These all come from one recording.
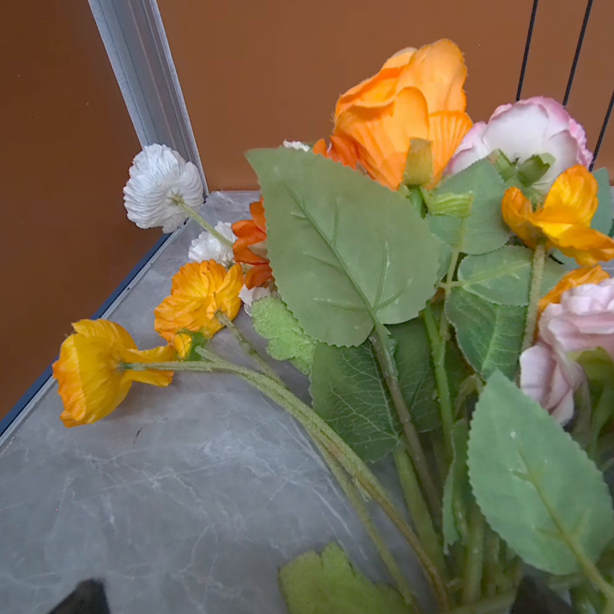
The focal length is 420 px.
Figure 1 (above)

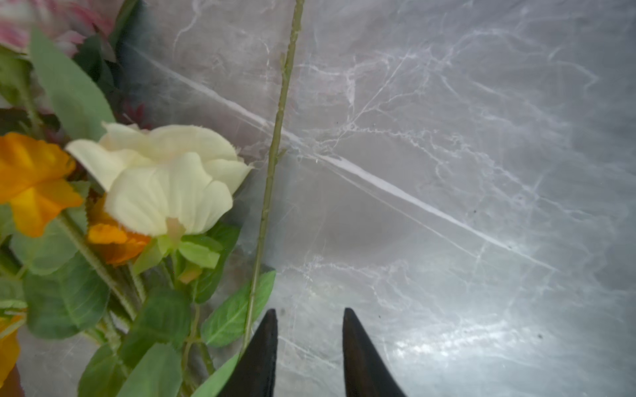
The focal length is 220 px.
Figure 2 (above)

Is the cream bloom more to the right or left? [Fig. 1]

left

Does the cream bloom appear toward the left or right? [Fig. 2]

left

